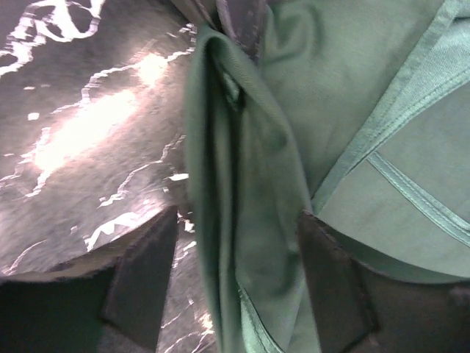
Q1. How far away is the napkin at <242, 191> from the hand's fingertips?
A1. Approximately 3.0 cm

